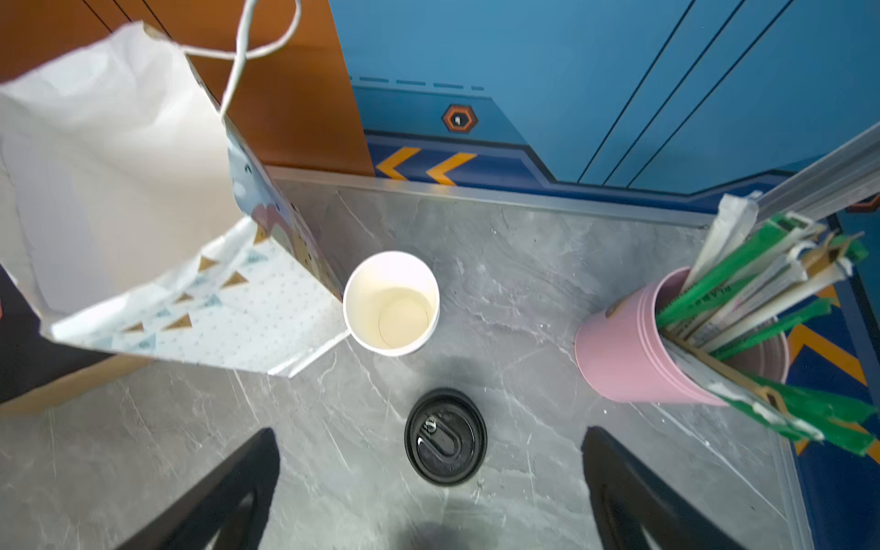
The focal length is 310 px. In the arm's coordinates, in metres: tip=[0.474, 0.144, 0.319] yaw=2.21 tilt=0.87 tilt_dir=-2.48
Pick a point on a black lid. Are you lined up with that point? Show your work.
Black lid: at (444, 422)
Going straight down, the gripper lands at: (438, 419)
Error right in the picture ≈ 0.006 m
Error up in the picture ≈ -0.003 m
Picture right, in the arm's axes = (cos(yaw), sin(yaw)) = (cos(2.21), sin(2.21)) = (-0.597, 0.803)
Picture up, in the arm's axes = (-sin(yaw), cos(yaw)) = (-0.803, -0.597)
Move = error right × picture right + error up × picture up = 0.006 × (-0.597, 0.803) + (-0.003) × (-0.803, -0.597) = (-0.001, 0.007) m
Target = tip + move = (0.474, 0.144) + (-0.001, 0.007) = (0.473, 0.151) m
Length of the move = √((-0.001)² + 0.007²) = 0.007 m
Lined up (within 0.02 m)? 0.007 < 0.02, so yes
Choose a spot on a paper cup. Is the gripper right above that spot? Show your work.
Paper cup: at (392, 293)
Going straight down, the gripper lands at: (438, 419)
Error right in the picture ≈ -0.050 m
Error up in the picture ≈ 0.118 m
Picture right, in the arm's axes = (cos(yaw), sin(yaw)) = (cos(2.21), sin(2.21)) = (-0.597, 0.803)
Picture up, in the arm's axes = (-sin(yaw), cos(yaw)) = (-0.803, -0.597)
Move = error right × picture right + error up × picture up = -0.050 × (-0.597, 0.803) + 0.118 × (-0.803, -0.597) = (-0.065, -0.111) m
Target = tip + move = (0.474, 0.144) + (-0.065, -0.111) = (0.409, 0.033) m
Length of the move = √((-0.065)² + (-0.111)²) = 0.129 m
Lined up (within 0.02 m)? 0.129 ≥ 0.02, so no
